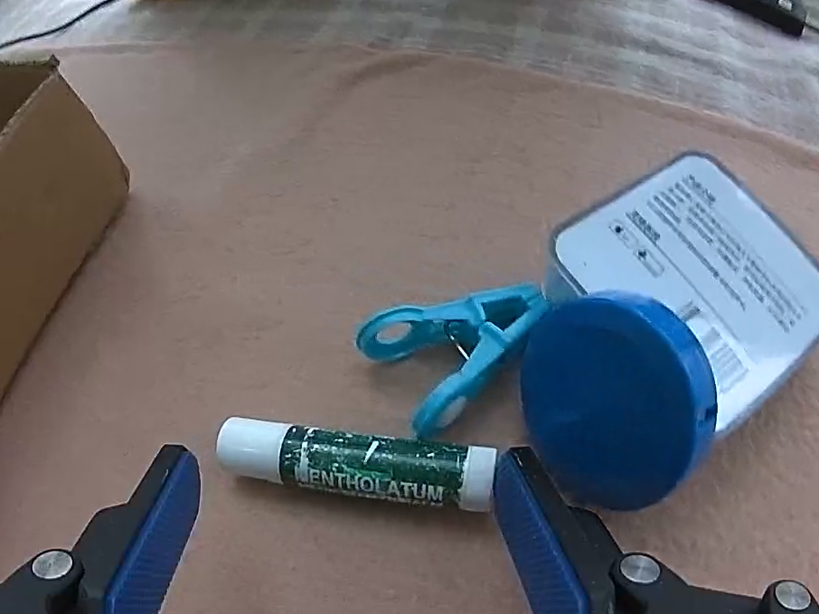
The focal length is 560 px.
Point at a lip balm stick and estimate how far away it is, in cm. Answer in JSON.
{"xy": [354, 464], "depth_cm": 12.8}
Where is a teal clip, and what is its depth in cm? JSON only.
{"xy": [472, 387], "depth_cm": 13.5}
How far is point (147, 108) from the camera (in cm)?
25.0
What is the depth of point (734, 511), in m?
0.113
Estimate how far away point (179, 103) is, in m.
0.245
